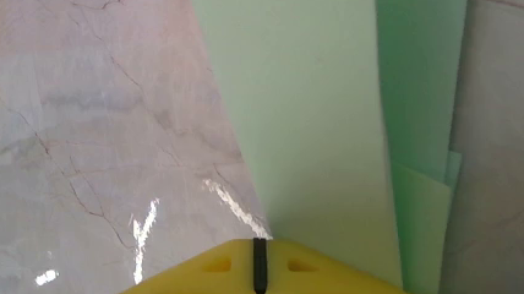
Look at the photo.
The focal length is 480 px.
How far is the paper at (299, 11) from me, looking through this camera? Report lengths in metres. ~0.079 m
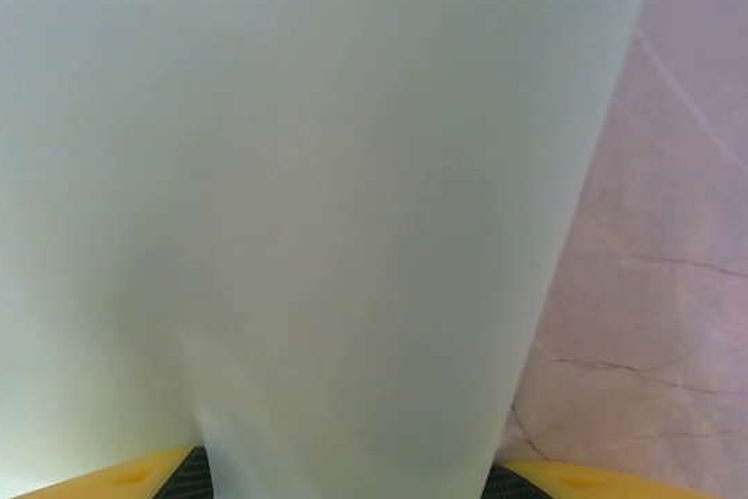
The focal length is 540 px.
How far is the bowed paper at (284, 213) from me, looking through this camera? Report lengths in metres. ~0.063 m
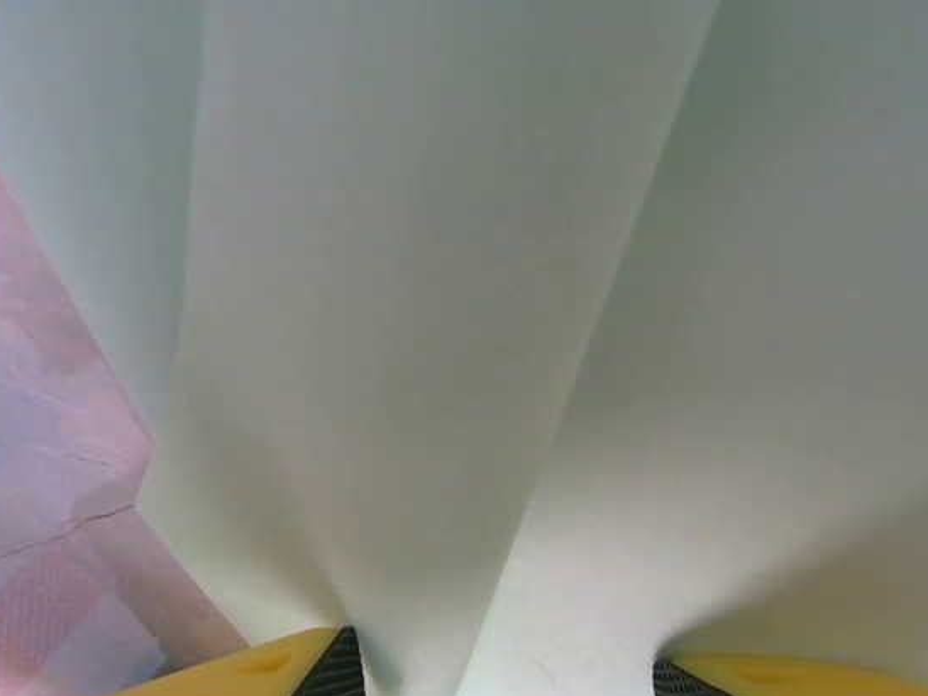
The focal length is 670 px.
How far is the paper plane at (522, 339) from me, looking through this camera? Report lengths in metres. ~0.049 m
